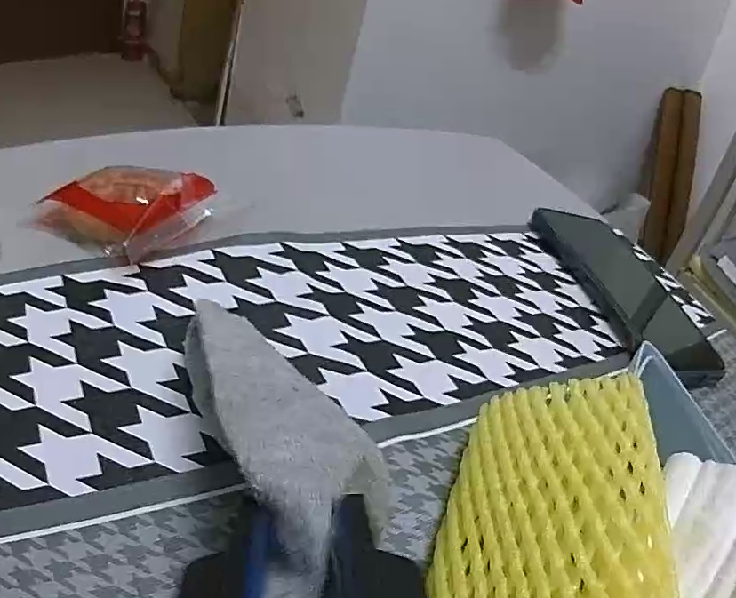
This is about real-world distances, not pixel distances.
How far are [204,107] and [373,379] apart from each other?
102.63 inches

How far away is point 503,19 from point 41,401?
147.7 cm

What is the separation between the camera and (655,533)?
127 mm

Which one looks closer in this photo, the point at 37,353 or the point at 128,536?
the point at 128,536

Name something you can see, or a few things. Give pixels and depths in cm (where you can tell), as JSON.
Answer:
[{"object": "yellow foam net", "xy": [552, 515]}, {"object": "red snack packet", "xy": [126, 201], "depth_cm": 24.0}, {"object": "grey sock", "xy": [273, 426], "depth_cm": 13.1}]

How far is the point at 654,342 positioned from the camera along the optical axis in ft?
0.938

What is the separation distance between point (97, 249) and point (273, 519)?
0.616 ft

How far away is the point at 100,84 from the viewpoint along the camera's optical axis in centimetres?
259.6

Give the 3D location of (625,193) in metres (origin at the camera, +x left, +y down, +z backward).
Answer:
(-1.082, -0.465, -2.096)

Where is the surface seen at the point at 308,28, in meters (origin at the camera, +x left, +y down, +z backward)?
(0.140, -0.747, -1.370)

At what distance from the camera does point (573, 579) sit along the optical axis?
12.4 cm

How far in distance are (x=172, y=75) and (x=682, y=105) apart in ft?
7.869

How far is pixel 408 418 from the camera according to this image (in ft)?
0.682

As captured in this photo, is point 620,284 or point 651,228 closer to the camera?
point 620,284

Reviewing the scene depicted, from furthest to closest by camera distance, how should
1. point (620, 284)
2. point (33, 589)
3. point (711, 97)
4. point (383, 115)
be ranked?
point (711, 97), point (383, 115), point (620, 284), point (33, 589)

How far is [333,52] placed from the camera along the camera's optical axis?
128.5 cm

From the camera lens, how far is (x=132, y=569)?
0.131 meters

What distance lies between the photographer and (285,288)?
0.826ft
